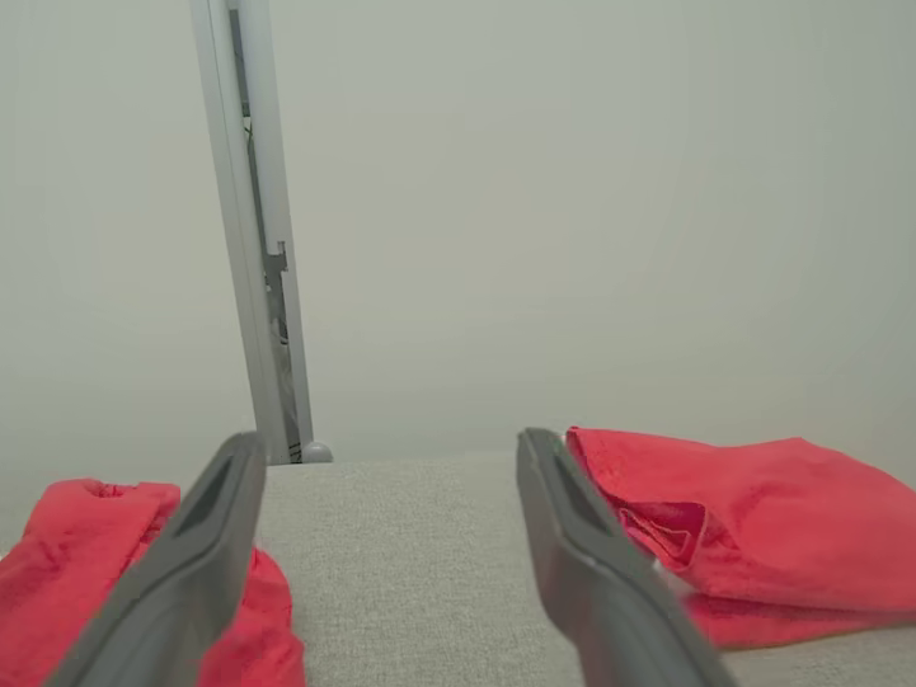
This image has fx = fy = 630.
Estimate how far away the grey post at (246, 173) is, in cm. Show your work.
Physical size ≈ 7.3 cm
Endpoints: (217, 178), (283, 169)
Apparent size = √((283 - 217)² + (178 - 169)²) = 67 px
Depth = focal length × physical size / apparent size = 630 × 7.3 / 67 = 68.6 cm
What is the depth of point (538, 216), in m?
0.700
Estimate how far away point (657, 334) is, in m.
0.744
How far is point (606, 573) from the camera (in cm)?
7.5
